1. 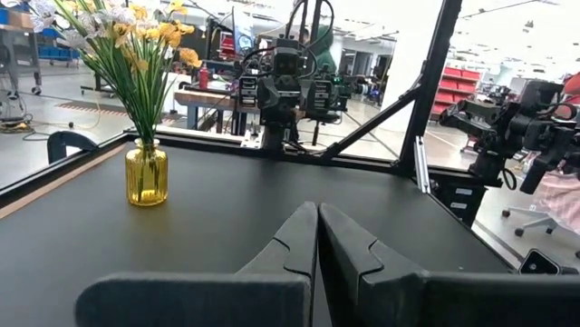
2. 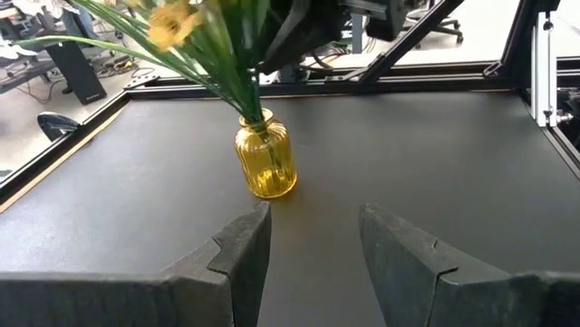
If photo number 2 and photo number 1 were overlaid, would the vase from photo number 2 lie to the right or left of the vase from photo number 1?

right

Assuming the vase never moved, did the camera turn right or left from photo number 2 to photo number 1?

right

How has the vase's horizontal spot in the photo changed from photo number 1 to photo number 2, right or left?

right

